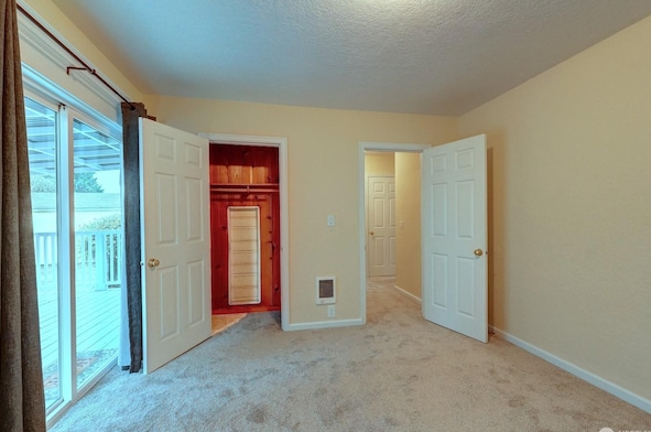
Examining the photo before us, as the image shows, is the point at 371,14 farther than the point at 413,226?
No

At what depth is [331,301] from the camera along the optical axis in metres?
3.15

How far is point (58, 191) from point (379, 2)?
2197mm

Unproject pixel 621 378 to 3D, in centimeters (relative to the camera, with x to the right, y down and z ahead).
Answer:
(194, 106, 188)

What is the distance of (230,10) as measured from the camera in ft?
5.49

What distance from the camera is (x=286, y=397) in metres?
1.90

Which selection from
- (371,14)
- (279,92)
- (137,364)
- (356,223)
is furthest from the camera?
(356,223)

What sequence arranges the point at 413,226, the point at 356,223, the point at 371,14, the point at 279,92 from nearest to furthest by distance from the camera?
the point at 371,14, the point at 279,92, the point at 356,223, the point at 413,226

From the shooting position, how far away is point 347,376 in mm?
2145

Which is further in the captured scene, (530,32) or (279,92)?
(279,92)

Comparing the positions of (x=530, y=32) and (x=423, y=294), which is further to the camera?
(x=423, y=294)

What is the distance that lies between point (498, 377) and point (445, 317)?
96 cm

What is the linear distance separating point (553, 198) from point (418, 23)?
1717 millimetres

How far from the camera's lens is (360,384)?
2.04 metres

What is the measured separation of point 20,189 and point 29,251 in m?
0.24

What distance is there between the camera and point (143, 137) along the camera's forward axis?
2.22 m

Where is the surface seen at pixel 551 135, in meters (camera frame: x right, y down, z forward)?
(1.81, -0.65, 2.34)

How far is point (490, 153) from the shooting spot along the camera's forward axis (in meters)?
2.97

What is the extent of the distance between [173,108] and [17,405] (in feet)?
8.30

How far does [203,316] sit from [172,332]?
1.22 feet

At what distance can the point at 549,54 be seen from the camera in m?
2.13

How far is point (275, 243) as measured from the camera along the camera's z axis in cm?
384

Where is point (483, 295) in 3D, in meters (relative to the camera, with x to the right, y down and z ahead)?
(1.48, 0.75, 2.71)
